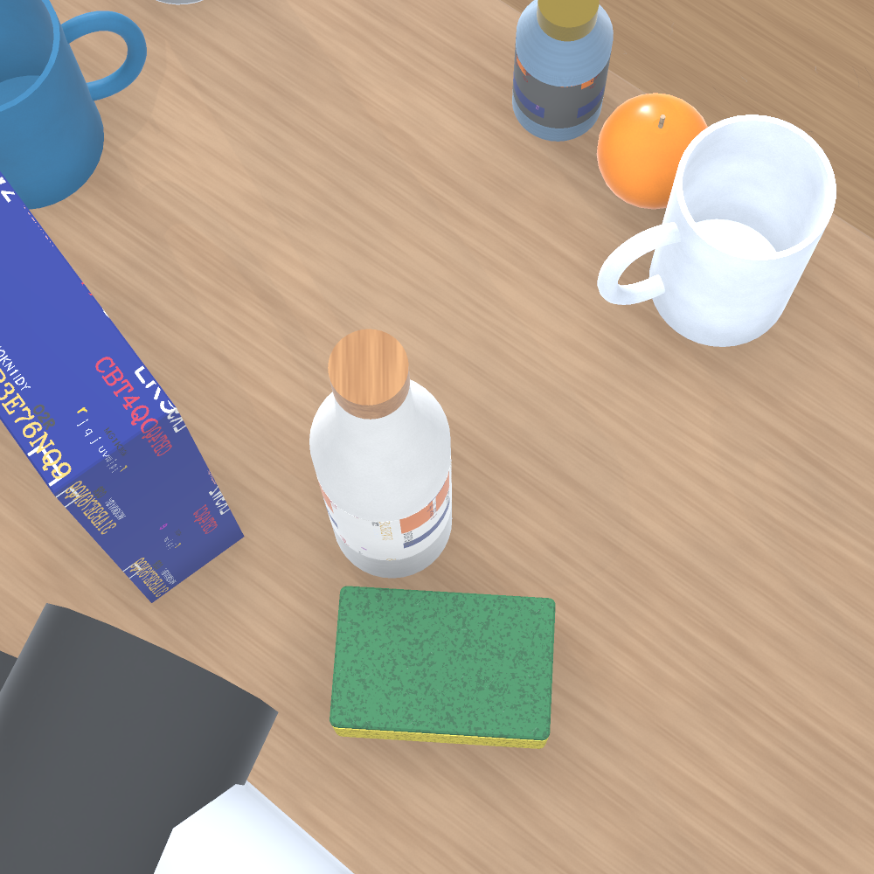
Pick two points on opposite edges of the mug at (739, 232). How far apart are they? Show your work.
Physical size ~ 7.3 cm
Opposite edges: (669, 197), (805, 266)
Size in the image = sqrt((805 - 669)**2 + (266 - 197)**2) = 153 px
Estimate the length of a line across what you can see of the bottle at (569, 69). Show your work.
Physical size ~ 4.8 cm
Opposite edges: (513, 66), (607, 72)
Size in the image = sqrt((607 - 513)**2 + (72 - 66)**2) = 94 px
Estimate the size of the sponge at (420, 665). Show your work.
Physical size ~ 10.1 cm
Opposite edges: (335, 660), (552, 673)
Size in the image = sqrt((552 - 335)**2 + (673 - 660)**2) = 217 px
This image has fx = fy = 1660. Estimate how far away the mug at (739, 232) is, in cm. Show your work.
Depth = focal length * physical size / size in the image = 1660 * 7.3 / 153 = 79.2 cm
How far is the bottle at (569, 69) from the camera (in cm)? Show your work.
Depth = focal length * physical size / size in the image = 1660 * 4.8 / 94 = 84.8 cm
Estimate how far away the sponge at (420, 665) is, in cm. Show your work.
Depth = focal length * physical size / size in the image = 1660 * 10.1 / 217 = 77.3 cm
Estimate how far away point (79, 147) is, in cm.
86.3
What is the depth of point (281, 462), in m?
0.845
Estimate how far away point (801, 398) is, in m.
0.851
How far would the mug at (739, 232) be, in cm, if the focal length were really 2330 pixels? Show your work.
Depth = focal length * physical size / size in the image = 2330 * 7.3 / 153 = 111.2 cm
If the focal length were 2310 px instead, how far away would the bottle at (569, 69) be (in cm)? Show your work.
Depth = focal length * physical size / size in the image = 2310 * 4.8 / 94 = 118.0 cm
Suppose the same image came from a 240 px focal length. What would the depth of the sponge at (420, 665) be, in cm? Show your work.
Depth = focal length * physical size / size in the image = 240 * 10.1 / 217 = 11.2 cm
